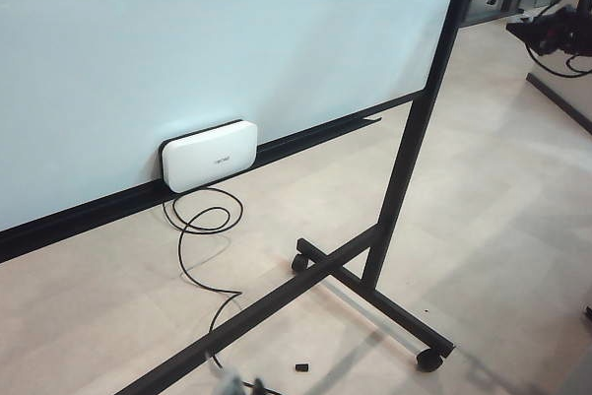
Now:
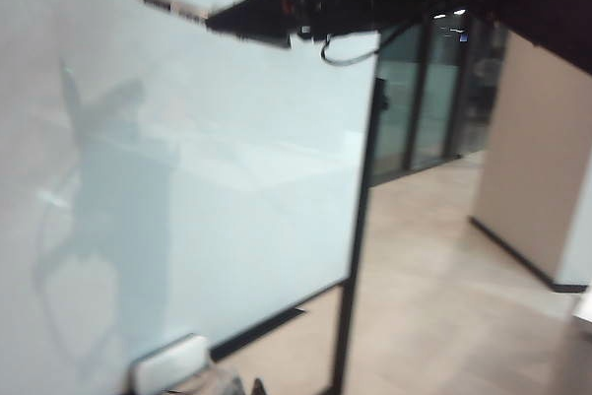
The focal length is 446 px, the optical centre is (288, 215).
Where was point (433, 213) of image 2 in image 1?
[487, 68]
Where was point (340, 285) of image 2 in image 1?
[412, 100]
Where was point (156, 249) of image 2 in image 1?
out of view
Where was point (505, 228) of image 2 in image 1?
[571, 85]
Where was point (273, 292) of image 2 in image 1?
[338, 87]
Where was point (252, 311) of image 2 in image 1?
[311, 109]
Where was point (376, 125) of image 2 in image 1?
out of view
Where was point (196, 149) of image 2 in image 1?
out of view
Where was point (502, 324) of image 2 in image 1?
[557, 185]
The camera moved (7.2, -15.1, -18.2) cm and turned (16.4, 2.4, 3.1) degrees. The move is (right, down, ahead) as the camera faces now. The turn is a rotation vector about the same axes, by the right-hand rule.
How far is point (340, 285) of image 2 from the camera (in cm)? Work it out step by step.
Same point in image 1: (412, 100)
Lens distortion: small
Without the rotation = (412, 100) rotated by (-16.4, -2.4, -3.1) degrees = (386, 225)
Parallax in y = 225 - 285 = -60 px
Pixels from centre = 225 - 215 = 10 px
Depth = (focal length * move down - pixels from centre * move ahead) / parallax = (446 * (-15.1) - 10 * (-18.2)) / (-60) = (-6734.6 - (-182)) / (-60) = -6552.6 / (-60) = 109.2 cm
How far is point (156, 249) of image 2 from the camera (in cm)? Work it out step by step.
Same point in image 1: out of view, so can't triangulate
Depth by eye ≈ 65.1 cm
